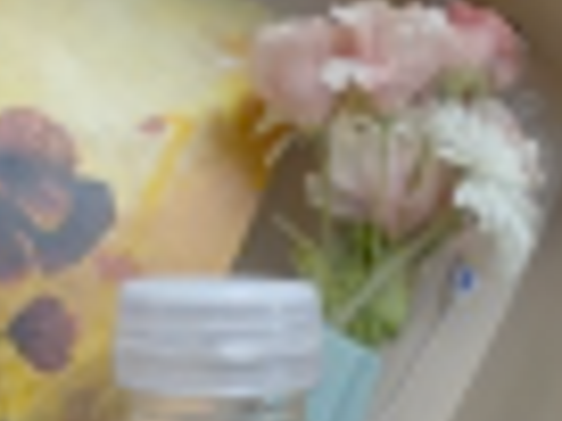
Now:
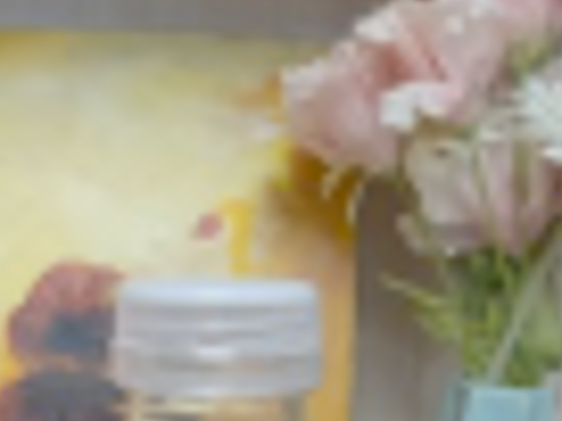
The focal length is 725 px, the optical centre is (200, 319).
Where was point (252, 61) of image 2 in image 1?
[242, 15]
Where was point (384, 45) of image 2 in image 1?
[347, 27]
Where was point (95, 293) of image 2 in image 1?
[43, 140]
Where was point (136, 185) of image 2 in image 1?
[110, 71]
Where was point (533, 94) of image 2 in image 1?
[449, 111]
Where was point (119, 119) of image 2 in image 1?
[119, 17]
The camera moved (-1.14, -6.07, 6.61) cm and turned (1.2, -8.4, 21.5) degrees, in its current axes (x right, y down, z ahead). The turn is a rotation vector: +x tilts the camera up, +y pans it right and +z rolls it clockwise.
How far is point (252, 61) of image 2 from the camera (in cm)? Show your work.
Match in image 1: (242, 15)
Lens distortion: too large to triangulate
Depth: about 43.4 cm
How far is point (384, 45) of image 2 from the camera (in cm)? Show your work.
Match in image 1: (347, 27)
Lens distortion: too large to triangulate
Depth: about 30.4 cm
